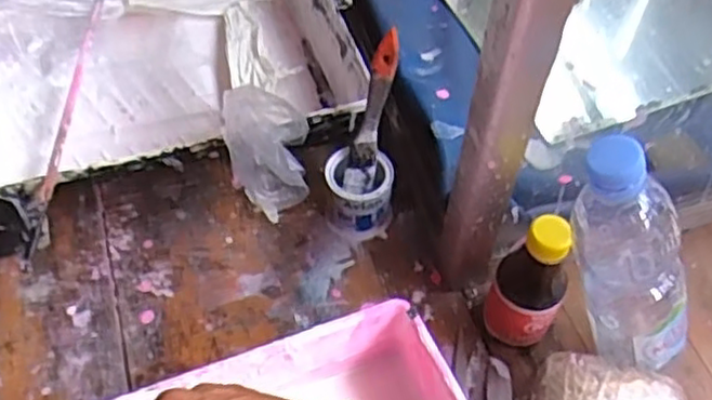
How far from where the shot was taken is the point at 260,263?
2.128 feet

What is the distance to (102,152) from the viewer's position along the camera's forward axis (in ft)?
2.194

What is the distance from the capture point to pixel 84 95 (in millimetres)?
704

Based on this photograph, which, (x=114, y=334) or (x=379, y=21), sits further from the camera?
(x=379, y=21)

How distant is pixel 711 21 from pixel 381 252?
417mm

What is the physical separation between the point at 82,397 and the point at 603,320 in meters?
0.387

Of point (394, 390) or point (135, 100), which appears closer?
point (394, 390)

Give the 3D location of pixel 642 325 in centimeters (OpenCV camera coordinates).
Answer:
(19.7, 8.7, 52.4)

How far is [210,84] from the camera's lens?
0.729m

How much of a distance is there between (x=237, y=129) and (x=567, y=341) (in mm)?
313

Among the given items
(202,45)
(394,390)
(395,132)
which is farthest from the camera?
(202,45)

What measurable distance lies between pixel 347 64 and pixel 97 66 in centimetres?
23.9

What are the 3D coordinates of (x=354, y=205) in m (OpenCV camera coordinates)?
(-0.001, 0.005, 0.636)

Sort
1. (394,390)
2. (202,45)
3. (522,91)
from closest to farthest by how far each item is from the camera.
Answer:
(522,91) → (394,390) → (202,45)

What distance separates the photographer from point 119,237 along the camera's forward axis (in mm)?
663

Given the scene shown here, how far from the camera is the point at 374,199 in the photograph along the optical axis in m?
0.634

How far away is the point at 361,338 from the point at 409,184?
6.83 inches

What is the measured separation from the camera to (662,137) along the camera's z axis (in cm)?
54.4

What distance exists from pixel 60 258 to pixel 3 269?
46 millimetres

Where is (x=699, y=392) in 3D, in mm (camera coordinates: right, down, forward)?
(268, 151, 595)

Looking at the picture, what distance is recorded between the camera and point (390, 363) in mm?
581

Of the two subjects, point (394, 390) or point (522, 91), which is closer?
point (522, 91)

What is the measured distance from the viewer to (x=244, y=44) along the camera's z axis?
30.20 inches
